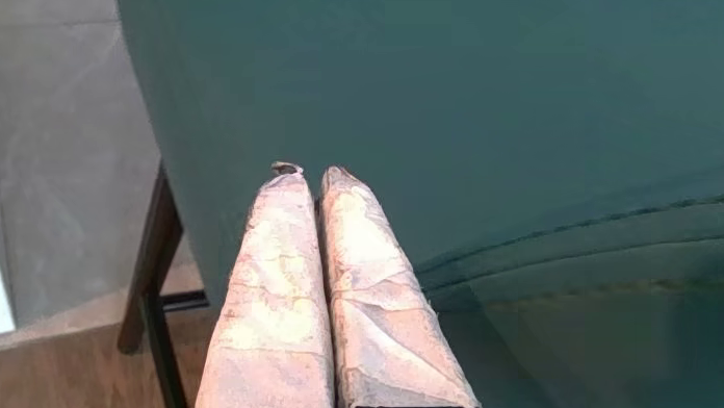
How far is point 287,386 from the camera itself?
8.1 centimetres

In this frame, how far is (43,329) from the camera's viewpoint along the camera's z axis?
83.2 centimetres

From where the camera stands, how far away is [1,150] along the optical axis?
0.983 m

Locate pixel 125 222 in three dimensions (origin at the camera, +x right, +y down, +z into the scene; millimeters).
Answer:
(-355, 27, 972)

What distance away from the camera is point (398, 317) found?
0.300 ft

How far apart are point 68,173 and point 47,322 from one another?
261 millimetres

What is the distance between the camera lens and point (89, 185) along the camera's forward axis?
99.2 cm

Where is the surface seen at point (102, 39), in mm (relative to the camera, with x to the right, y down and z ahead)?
(-479, -305, 1200)

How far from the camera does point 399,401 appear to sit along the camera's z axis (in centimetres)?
7.8

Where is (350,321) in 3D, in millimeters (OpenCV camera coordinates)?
(-2, 16, 91)

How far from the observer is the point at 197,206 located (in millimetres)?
283

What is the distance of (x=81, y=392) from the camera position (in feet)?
2.626

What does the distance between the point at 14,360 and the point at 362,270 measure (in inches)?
33.28

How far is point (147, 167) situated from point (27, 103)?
0.784 feet

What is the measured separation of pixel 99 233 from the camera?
946 mm
